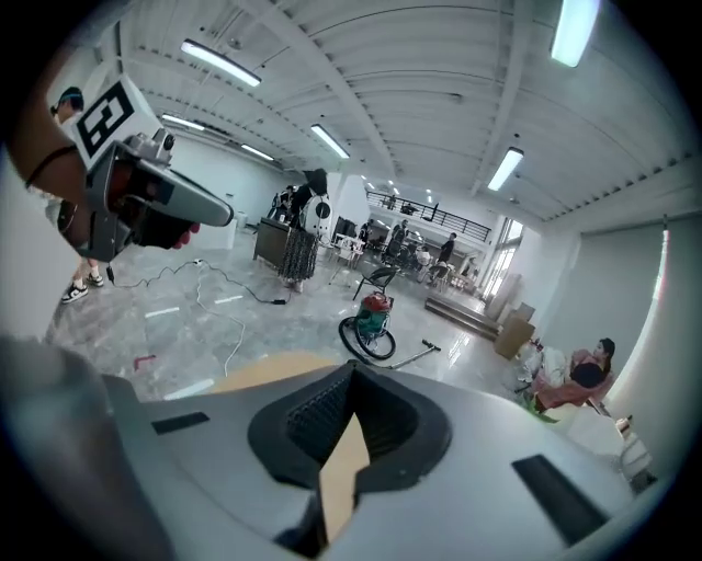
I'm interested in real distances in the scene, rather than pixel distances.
Calculate the distance from pixel (460, 370) to pixel (208, 227). Roughly is fine.
14 feet
Calculate the distance from pixel (493, 208) to pixel (226, 381). Roughly is fine.
15 feet
Calculate the distance from pixel (250, 224) to pixel (259, 233). Roughly is fine.
12 feet
What depth would a depth sensor at the camera report for pixel (208, 227)? Roughly is fine.
7 feet
How far from the camera would you say pixel (493, 208) is? Roughly is fine.
9 feet
How do pixel (226, 381) and pixel (459, 213) compare, which is closer to the camera?
pixel (226, 381)
For this image, determine the depth of pixel (259, 233). Roughly is fine.
8 feet
